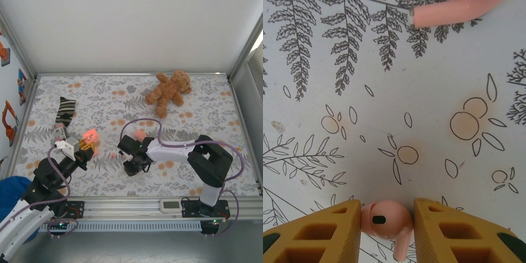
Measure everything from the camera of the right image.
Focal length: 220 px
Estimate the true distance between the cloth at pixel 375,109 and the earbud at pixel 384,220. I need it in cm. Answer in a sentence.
A straight line from the cloth at pixel 375,109 to the earbud at pixel 384,220 would be 4.4 centimetres long.
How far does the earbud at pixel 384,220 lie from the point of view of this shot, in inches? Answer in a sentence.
From the viewpoint of this photo, the earbud at pixel 384,220 is 3.4 inches away.
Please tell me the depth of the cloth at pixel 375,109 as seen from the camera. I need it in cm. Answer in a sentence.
The cloth at pixel 375,109 is at a depth of 8.3 centimetres.
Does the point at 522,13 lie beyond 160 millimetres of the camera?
No.
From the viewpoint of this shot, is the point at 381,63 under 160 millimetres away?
Yes.
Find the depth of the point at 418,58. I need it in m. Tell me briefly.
The depth of the point at 418,58 is 0.075 metres.
